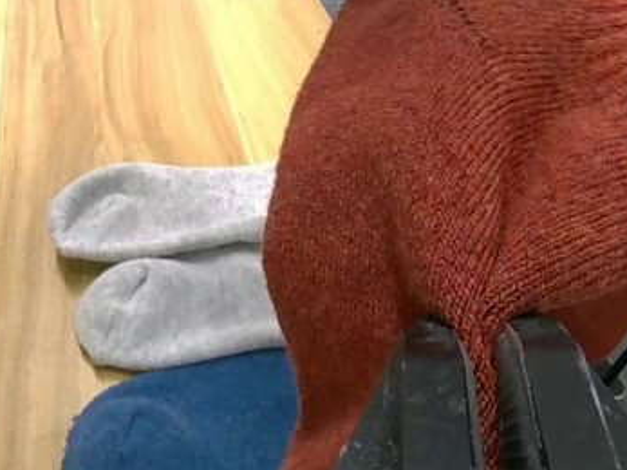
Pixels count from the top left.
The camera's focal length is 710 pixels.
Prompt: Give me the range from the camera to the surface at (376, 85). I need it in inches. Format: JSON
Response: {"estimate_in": 4.4}

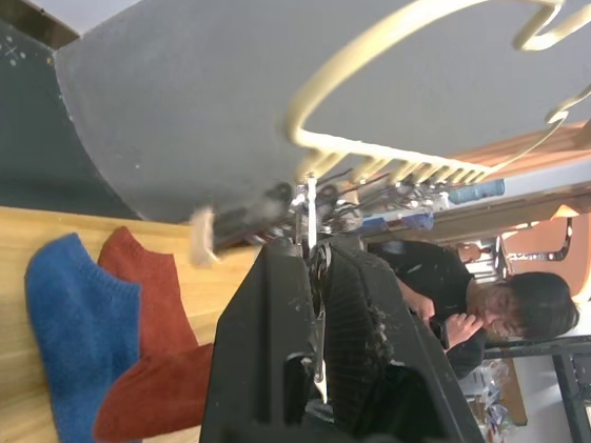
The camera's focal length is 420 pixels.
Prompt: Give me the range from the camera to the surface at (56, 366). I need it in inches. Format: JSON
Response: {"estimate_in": 11.3}

